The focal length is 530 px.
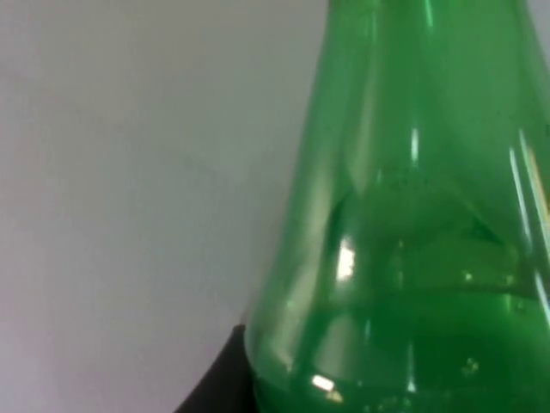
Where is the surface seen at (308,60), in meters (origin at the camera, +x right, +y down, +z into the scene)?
(0.006, -0.031, 0.106)

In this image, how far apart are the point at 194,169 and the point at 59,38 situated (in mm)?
35

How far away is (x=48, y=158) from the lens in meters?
0.11

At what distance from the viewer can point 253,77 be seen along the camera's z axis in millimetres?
106

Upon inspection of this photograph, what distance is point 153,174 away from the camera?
110 mm

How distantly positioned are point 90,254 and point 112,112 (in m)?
0.03

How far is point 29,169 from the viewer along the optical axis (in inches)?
4.25

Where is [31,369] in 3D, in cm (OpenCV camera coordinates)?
(-5.5, 3.4, 11.9)

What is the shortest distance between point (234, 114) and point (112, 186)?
1.16 inches

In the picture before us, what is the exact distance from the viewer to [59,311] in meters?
0.12

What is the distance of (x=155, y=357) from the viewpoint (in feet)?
0.39

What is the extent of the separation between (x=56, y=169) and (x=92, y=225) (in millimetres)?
14

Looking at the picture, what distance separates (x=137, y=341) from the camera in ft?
0.39

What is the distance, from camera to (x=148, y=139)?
0.11m

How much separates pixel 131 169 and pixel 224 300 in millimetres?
35

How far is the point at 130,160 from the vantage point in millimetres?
109

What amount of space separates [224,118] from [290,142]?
0.047ft

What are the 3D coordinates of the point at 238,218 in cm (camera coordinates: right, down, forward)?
(-0.9, 0.1, 11.3)
